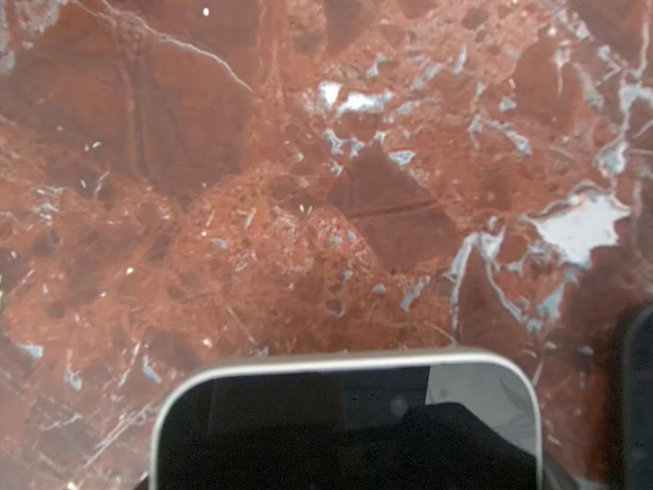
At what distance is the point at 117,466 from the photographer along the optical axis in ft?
0.36

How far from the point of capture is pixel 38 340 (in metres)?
0.12

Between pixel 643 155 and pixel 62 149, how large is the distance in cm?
15.3

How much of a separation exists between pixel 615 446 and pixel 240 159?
0.11 metres

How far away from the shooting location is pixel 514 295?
0.332ft

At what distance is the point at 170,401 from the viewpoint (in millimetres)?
81

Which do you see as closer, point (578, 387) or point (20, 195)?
point (578, 387)

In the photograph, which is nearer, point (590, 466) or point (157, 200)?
point (590, 466)

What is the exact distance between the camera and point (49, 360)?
0.383 feet

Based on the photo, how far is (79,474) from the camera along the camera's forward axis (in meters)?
0.11

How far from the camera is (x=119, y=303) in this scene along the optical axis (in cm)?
11.6

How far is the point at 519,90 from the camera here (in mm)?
106

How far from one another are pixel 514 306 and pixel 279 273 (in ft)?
0.19

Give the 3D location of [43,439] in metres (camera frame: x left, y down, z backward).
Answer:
(0.071, 0.046, -0.115)

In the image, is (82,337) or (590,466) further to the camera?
(82,337)

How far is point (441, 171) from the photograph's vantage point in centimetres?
10.7

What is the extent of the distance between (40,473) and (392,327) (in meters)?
0.09

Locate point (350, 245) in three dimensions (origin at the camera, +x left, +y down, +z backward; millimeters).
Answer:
(-6, 0, -108)

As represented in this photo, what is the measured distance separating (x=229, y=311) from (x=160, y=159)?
4.3 cm

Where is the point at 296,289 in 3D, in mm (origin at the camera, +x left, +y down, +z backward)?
(7, 10, -109)

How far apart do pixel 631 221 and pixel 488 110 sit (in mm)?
43
